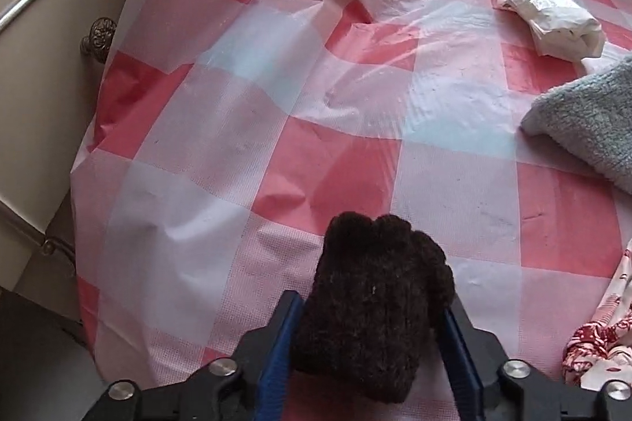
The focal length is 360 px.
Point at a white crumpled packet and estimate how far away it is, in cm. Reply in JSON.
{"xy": [548, 14], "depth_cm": 19.4}
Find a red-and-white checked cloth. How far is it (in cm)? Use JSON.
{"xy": [316, 69], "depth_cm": 18.1}
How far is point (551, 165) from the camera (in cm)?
16.1
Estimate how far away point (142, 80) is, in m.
0.14
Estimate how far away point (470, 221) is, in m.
0.14
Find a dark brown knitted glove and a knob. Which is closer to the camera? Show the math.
Dark brown knitted glove: pixel (380, 266), depth ≈ 10.3 cm
Knob: pixel (102, 39), depth ≈ 14.2 cm
Depths: 10.3 < 14.2
Answer: dark brown knitted glove
